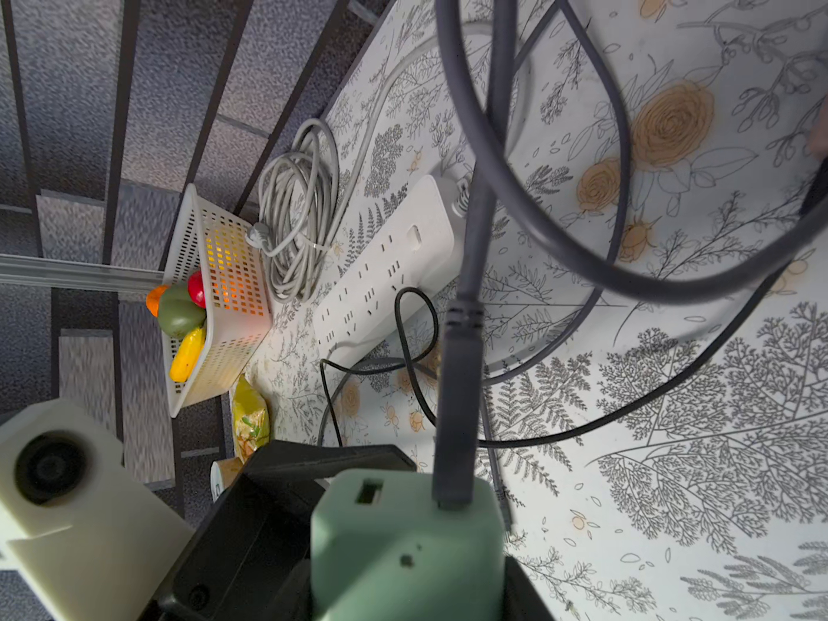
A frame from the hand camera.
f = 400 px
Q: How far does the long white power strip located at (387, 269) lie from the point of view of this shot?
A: Roughly 35.5 centimetres.
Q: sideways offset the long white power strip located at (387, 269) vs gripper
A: 1.4 centimetres left, more or less.
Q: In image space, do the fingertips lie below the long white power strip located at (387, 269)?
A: Yes.
